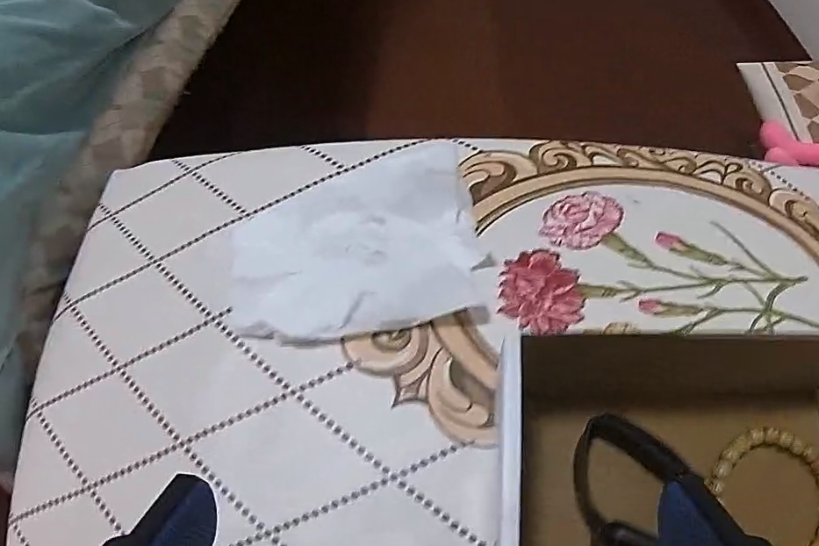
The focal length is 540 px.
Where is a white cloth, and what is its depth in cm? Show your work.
Location: (378, 246)
Endpoints: (232, 286), (471, 220)
Span in pixels = √((471 - 232)² + (286 - 220)²) = 248 px
True span ≈ 12.8 cm
Depth = focal length × true span / span in pixels = 540 × 12.8 / 248 = 27.9 cm
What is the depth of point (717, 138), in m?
0.895
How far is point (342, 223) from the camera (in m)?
0.273
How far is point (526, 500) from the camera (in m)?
0.216
